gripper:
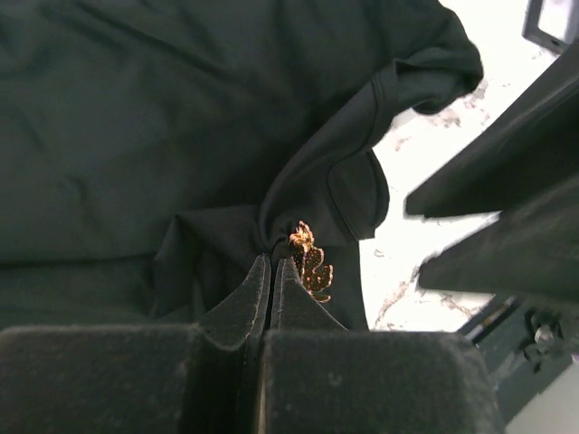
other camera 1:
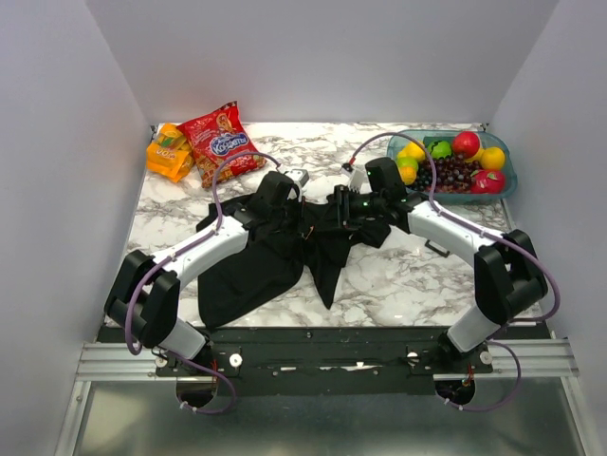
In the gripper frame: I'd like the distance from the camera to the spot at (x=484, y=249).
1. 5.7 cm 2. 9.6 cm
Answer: 2.
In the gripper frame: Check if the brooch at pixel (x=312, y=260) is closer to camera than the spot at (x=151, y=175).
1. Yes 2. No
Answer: 1.
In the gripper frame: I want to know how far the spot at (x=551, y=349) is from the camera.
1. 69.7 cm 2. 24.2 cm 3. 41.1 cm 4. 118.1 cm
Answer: 3.
